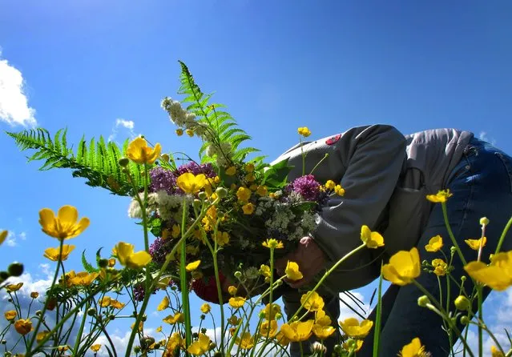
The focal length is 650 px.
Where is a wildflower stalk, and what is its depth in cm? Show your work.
Position in the image: (184, 277)
Edges: (184, 200), (187, 344)
Size in pixels = √((187 - 184)² + (344 - 200)²) = 144 px
True size ≈ 15.9 cm
Distance from the camera = focal length · true size / size in pixels = 650 · 15.9 / 144 = 71.8 cm
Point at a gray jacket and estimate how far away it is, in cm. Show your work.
Position in the image: (376, 190)
Edges: (327, 285), (431, 130)
Size in pixels = √((431 - 327)² + (285 - 130)²) = 187 px
True size ≈ 35.8 cm
Distance from the camera = focal length · true size / size in pixels = 650 · 35.8 / 187 = 124.4 cm
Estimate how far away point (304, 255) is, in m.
1.10
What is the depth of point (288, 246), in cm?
109.8
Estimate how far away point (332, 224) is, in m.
1.16
